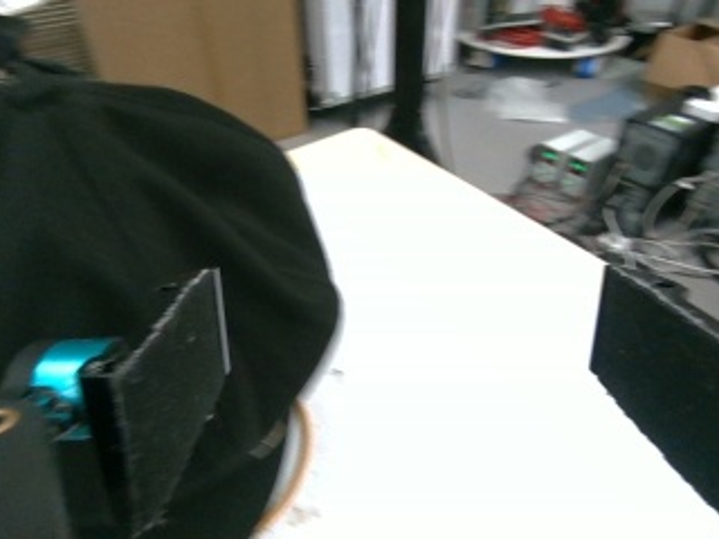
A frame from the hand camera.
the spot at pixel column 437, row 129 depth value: 2.25 m
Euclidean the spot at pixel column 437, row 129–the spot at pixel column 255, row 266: 2.16 m
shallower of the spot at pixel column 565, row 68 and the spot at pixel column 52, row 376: The spot at pixel column 52, row 376
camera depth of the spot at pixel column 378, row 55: 1.93 m
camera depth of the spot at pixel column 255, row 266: 0.22 m
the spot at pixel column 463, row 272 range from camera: 0.49 m
